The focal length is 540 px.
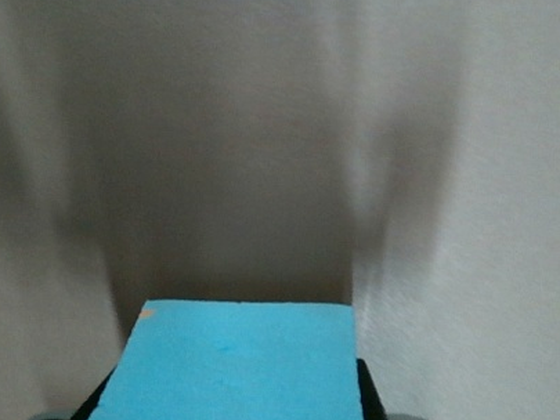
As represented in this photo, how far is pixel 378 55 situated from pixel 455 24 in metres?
0.02

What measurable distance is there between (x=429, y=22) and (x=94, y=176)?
0.10 m

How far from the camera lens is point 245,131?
145 mm

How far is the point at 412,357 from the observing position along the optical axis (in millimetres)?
171

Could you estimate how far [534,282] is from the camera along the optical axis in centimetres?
15.9

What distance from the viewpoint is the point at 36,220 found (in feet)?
0.52

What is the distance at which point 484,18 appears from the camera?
0.13 metres

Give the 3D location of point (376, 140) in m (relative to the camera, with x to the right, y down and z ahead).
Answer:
(0.026, -0.019, 0.145)

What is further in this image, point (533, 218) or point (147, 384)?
point (533, 218)

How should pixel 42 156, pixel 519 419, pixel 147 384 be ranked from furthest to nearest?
pixel 519 419 > pixel 42 156 > pixel 147 384

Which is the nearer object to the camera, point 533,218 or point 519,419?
point 533,218

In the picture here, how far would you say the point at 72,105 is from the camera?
14.4 centimetres

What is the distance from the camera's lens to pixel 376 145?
145 millimetres

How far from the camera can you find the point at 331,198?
15.2 centimetres

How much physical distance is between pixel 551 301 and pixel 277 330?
0.08 meters

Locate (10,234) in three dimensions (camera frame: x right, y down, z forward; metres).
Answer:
(-0.081, 0.007, 0.160)

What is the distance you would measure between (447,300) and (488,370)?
30 mm

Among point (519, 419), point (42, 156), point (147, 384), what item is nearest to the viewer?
point (147, 384)

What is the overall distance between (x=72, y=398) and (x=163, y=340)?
0.06 metres

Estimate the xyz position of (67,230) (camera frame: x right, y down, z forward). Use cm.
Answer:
(-6.3, 0.6, 15.9)

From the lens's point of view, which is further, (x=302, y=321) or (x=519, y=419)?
(x=519, y=419)

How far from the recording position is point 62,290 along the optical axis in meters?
0.17
